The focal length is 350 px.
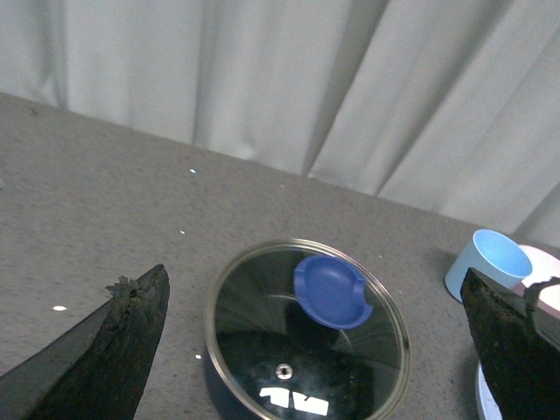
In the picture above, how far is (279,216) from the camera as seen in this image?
49.9 centimetres

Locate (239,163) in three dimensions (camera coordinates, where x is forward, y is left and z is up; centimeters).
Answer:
(56.6, 6.6, 8.5)

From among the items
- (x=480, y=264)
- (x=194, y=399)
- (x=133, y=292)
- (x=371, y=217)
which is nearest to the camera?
(x=133, y=292)

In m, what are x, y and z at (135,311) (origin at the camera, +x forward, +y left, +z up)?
(0.079, 0.033, -0.022)

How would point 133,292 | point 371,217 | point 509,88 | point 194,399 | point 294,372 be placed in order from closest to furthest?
point 133,292 < point 194,399 < point 294,372 < point 509,88 < point 371,217

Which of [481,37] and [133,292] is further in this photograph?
[481,37]

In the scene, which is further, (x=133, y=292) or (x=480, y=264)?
(x=480, y=264)

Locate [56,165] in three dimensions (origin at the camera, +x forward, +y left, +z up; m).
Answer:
(0.457, 0.295, 0.066)

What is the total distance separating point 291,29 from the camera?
1.424ft

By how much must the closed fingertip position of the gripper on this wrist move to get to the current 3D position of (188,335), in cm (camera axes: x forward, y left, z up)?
(23.2, 9.8, -9.6)

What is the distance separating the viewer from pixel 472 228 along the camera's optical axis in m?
0.608

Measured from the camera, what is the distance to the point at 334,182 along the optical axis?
0.592 metres

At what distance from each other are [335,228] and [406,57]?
9.64 inches

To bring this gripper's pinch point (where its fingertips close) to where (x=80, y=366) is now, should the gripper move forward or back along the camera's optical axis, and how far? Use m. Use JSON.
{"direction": "back", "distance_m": 0.038}

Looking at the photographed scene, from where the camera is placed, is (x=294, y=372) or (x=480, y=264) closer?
(x=294, y=372)

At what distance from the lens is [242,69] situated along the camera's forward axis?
0.487 meters

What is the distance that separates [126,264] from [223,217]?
0.139 meters

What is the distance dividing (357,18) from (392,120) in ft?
0.492

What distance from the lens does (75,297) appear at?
13.13 inches

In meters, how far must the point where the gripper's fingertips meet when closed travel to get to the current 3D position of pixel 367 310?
0.157

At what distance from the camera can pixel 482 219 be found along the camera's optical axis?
616 mm

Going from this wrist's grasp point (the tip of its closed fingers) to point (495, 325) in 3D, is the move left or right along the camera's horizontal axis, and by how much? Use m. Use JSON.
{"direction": "right", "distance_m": 0.042}

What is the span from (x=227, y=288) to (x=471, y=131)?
0.417m

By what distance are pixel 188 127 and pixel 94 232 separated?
0.230 meters

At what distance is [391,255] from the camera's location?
0.503 meters

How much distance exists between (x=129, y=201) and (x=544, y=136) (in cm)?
58.5

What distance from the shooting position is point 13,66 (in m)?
0.511
